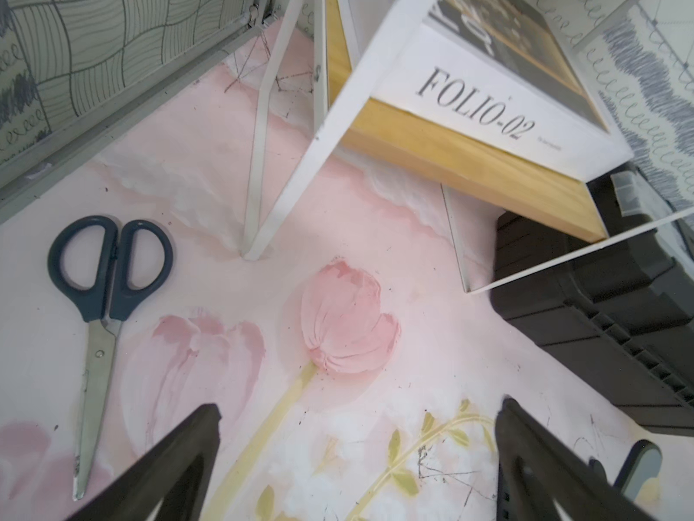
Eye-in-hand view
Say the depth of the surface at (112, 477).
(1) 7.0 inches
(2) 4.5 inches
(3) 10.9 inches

1

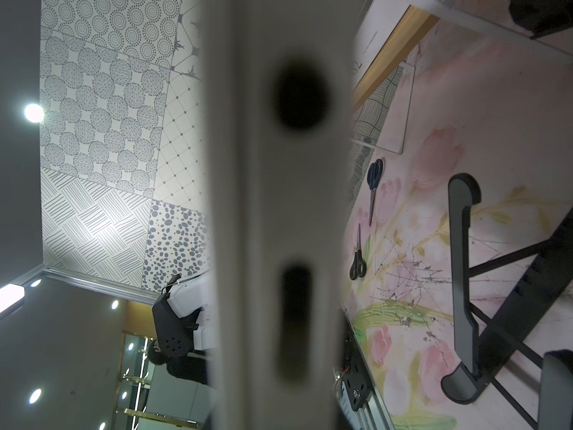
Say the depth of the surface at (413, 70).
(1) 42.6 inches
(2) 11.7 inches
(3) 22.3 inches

3

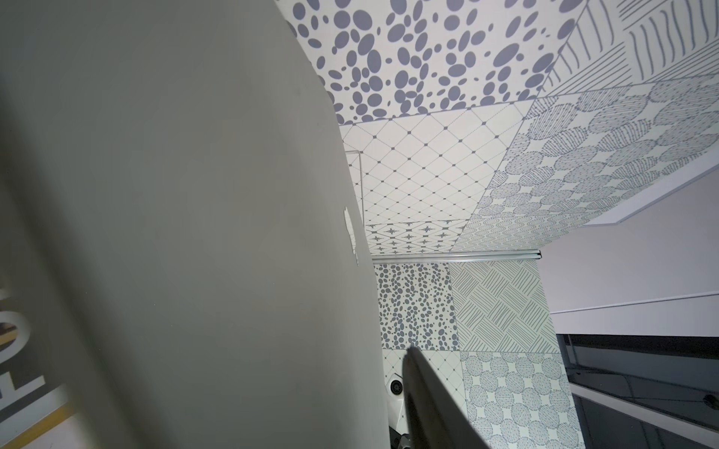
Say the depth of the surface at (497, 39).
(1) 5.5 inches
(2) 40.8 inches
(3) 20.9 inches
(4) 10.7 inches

4

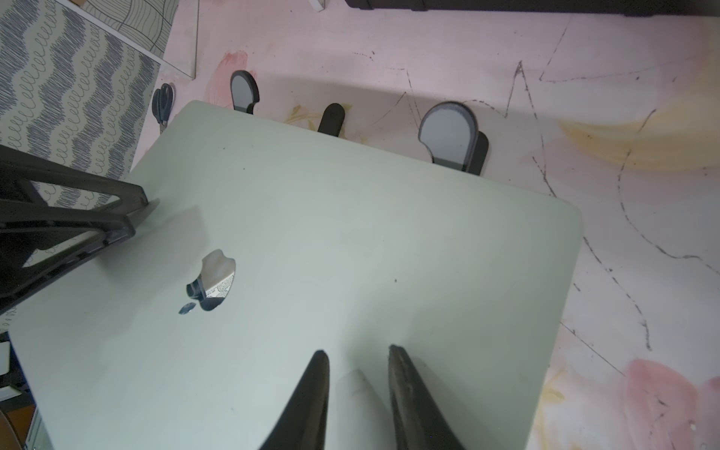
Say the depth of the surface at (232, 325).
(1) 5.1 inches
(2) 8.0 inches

1

